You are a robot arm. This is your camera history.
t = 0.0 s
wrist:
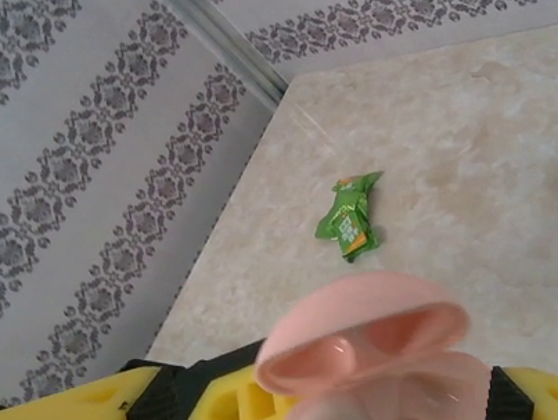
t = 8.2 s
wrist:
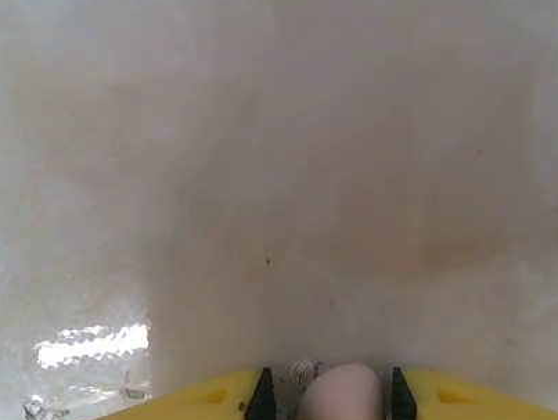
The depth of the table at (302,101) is 7.9 cm.
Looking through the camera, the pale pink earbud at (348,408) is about 8.7 cm away.
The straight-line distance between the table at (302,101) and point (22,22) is 4.0 cm.
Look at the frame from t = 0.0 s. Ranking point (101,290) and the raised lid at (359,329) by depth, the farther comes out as point (101,290).
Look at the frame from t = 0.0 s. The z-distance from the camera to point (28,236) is 69.6 cm.
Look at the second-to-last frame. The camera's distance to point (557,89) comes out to 52.2 cm.
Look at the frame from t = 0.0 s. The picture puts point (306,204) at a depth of 69.1 cm.
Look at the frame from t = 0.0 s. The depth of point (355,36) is 74.0 cm.
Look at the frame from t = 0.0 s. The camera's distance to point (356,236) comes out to 57.4 cm.
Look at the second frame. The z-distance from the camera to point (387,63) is 7.6 cm.
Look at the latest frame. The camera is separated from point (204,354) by 9.3 cm.
